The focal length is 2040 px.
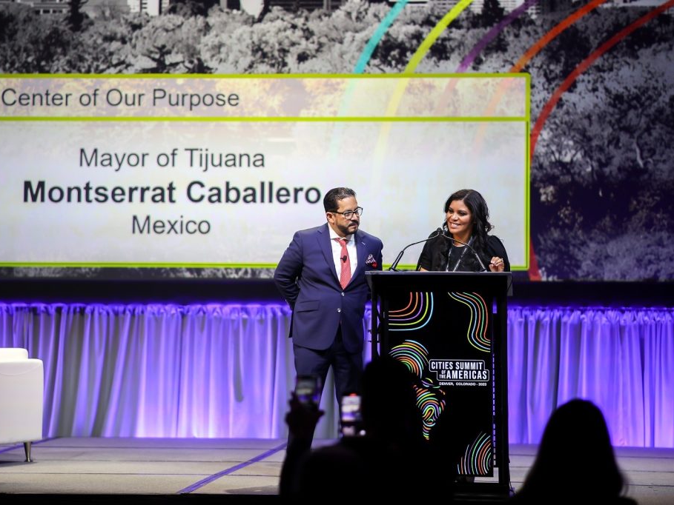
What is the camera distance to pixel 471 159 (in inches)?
526

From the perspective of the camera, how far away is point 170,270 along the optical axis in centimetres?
1351

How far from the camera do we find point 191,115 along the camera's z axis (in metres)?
13.6

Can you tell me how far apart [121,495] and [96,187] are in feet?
17.0

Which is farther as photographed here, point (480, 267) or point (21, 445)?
point (21, 445)

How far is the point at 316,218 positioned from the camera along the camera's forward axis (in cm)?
1346

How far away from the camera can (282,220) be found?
13476 millimetres

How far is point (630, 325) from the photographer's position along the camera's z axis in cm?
1348

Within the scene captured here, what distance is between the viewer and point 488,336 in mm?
8290

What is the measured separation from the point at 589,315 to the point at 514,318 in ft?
1.63

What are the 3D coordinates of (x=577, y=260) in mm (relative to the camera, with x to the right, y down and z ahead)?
(1561, 50, 13190)

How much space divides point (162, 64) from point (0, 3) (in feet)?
3.94

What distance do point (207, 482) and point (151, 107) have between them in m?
4.50

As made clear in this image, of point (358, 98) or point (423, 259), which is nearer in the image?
point (423, 259)

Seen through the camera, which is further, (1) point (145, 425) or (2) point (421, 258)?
(1) point (145, 425)

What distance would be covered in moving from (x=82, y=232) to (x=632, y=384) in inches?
149

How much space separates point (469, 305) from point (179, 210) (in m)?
5.46

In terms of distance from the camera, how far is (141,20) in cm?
1357

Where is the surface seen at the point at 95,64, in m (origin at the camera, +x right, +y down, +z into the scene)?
(-1.62, -1.26, 13.61)

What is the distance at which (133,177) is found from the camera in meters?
13.6

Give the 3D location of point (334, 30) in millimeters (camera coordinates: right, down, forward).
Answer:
(-15, -1461, 13398)
